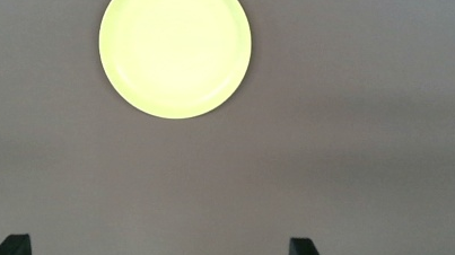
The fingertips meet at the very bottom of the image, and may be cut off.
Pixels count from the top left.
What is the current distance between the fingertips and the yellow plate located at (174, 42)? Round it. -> 40cm away.
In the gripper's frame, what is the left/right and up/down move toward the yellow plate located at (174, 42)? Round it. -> It's 1cm to the left and 7cm up.
